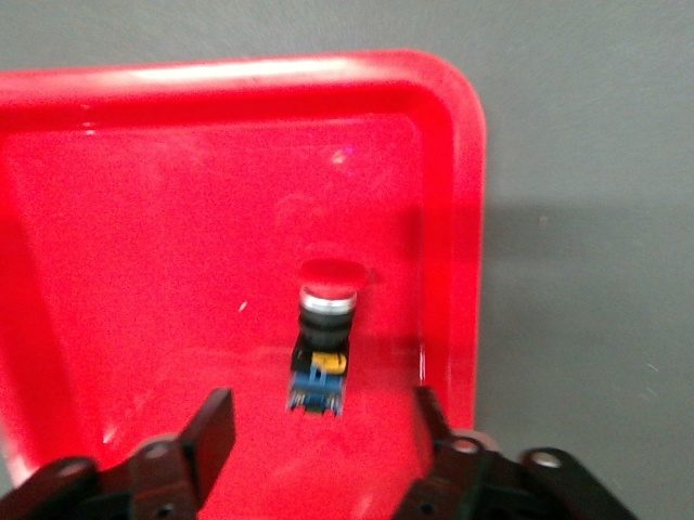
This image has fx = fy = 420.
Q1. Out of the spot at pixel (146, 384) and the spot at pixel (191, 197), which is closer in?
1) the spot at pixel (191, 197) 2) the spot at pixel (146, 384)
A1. 1)

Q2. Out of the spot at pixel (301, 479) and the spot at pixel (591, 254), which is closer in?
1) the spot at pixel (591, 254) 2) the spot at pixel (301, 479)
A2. 1)

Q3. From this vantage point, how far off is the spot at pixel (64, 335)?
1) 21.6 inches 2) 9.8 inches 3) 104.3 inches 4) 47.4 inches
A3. 2)

